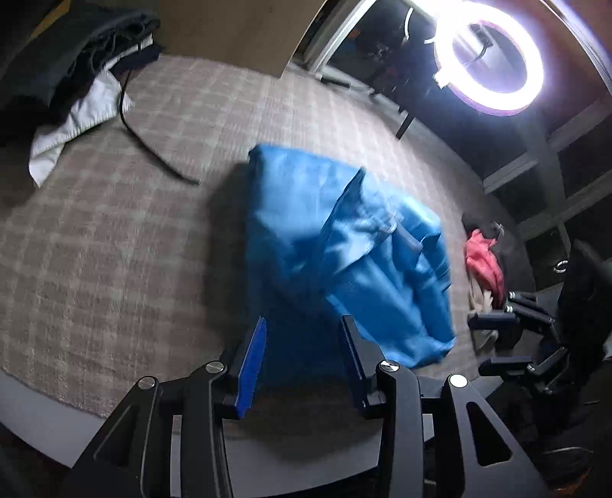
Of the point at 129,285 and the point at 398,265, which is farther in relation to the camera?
the point at 398,265

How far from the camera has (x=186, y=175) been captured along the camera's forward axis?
24.8cm

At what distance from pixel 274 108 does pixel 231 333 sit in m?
0.38

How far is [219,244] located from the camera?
0.24 meters

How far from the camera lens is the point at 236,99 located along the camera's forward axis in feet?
1.08

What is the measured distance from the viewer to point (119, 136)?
0.21m

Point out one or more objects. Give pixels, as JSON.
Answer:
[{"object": "bright ring light", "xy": [493, 58]}, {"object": "dark cord", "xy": [153, 149]}, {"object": "blue garment", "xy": [344, 249]}]

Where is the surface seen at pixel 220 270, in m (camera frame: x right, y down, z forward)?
(-0.086, 0.013, 0.235)

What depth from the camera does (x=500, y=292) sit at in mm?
394

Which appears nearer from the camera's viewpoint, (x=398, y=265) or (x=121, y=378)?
(x=121, y=378)

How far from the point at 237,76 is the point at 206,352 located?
476 millimetres

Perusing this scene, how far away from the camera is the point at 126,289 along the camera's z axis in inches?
7.10

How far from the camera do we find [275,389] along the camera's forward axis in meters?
0.20

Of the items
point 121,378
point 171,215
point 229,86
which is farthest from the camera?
point 229,86

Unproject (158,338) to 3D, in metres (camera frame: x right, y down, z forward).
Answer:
(-0.137, 0.075, 0.184)

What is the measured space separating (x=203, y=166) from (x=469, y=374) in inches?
23.30

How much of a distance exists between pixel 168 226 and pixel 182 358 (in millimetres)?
137

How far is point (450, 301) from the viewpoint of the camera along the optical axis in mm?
371
